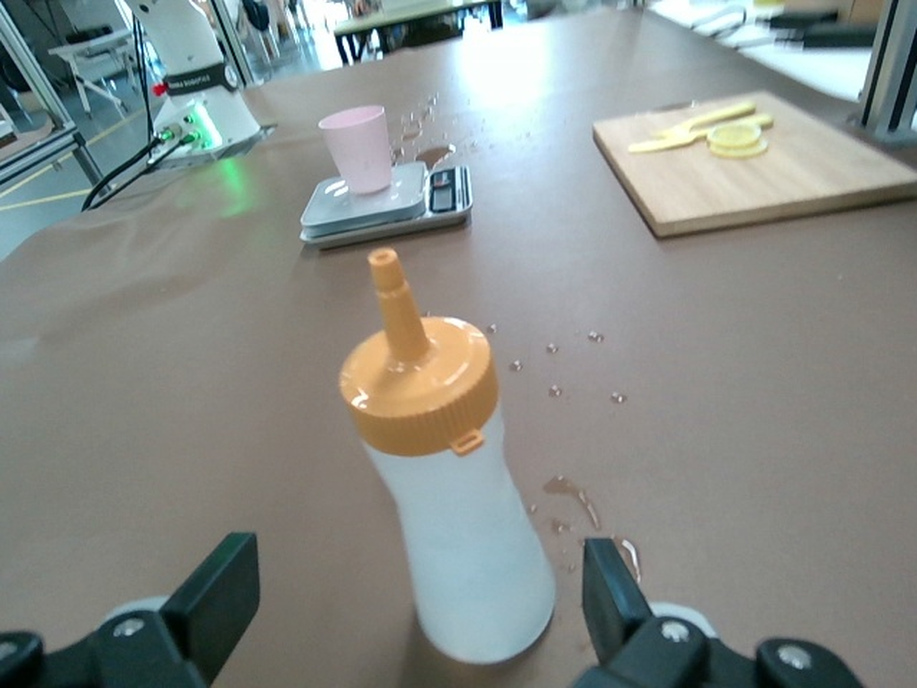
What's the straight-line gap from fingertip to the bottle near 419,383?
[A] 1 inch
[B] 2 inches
[B] 2 inches
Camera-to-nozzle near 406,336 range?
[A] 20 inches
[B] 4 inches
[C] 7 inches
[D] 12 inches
[C] 7 inches
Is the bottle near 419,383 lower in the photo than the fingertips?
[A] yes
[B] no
[B] no
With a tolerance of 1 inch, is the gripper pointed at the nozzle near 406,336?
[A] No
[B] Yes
[A] No
